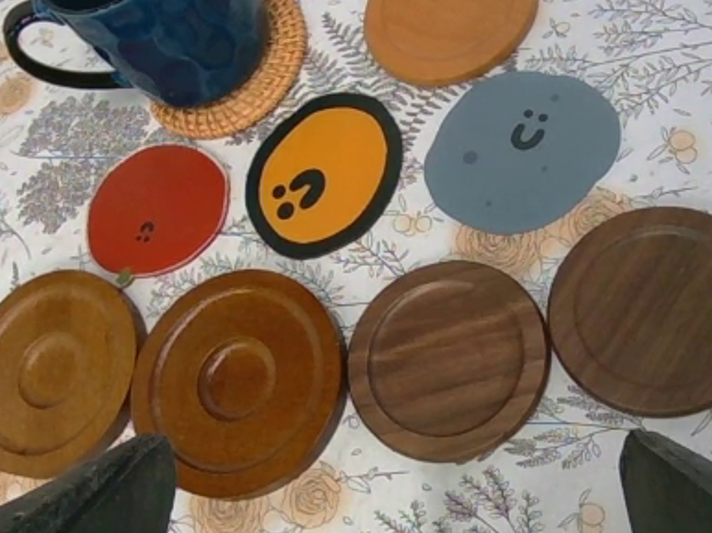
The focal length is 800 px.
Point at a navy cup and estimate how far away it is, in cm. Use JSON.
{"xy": [146, 30], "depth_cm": 36.5}
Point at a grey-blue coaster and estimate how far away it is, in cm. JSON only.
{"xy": [526, 146], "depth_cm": 36.8}
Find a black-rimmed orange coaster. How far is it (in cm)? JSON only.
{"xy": [331, 159], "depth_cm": 39.9}
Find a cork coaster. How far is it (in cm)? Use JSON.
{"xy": [211, 122], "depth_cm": 42.8}
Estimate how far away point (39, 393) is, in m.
0.410
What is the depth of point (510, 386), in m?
0.332
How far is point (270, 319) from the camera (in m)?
0.374
